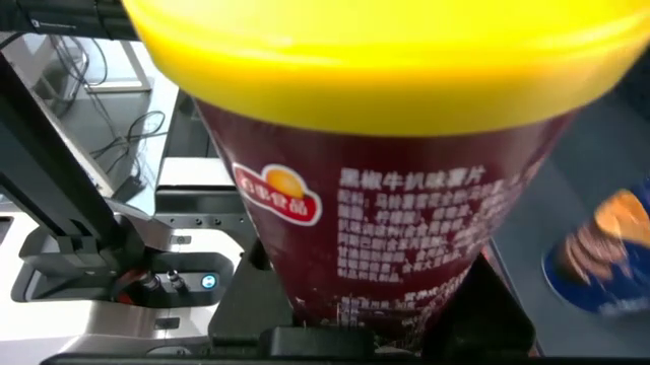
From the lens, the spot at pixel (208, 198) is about 0.473 m away.
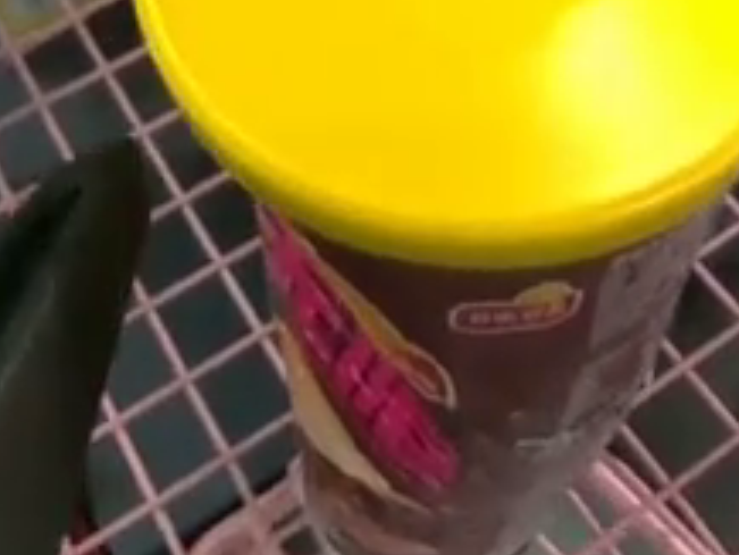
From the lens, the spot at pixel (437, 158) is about 0.110 m away.
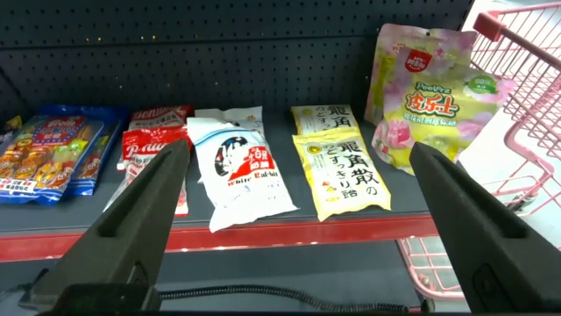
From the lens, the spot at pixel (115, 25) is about 0.496 m away.
